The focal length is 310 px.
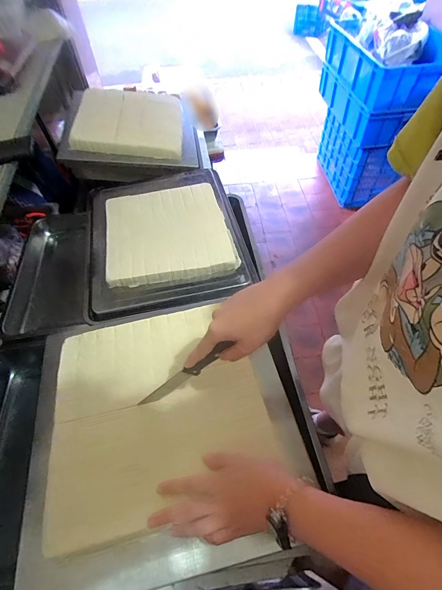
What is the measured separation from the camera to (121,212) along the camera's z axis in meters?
0.861

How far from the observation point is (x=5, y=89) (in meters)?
0.746

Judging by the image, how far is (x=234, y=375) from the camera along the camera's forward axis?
49.3 centimetres

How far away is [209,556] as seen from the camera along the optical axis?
1.284 ft

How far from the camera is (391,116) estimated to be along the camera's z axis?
4.617 ft

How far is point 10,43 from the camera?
0.739 meters

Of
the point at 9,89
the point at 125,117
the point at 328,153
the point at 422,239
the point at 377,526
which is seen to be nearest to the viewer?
the point at 422,239

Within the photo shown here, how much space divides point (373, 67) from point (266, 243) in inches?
36.49

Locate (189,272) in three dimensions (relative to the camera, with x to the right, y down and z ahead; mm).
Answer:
(-73, -51, 711)

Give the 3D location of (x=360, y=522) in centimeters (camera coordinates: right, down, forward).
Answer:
(12.7, 20.6, 28.3)

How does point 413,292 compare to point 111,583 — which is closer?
point 413,292

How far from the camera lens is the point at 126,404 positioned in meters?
0.480

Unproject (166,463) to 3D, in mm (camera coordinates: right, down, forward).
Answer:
(-75, 230, 427)

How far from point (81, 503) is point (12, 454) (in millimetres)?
264

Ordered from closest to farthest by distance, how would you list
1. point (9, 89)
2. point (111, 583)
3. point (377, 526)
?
point (377, 526) < point (111, 583) < point (9, 89)

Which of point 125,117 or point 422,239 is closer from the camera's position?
point 422,239

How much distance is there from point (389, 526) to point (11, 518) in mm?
578

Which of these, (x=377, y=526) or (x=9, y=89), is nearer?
(x=377, y=526)

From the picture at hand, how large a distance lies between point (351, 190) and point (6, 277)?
1.711 m

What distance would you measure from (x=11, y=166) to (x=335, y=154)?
1.912m

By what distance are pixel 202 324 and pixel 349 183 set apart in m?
1.598

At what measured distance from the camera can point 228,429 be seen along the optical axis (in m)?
0.444

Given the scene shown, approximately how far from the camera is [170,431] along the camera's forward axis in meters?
0.453
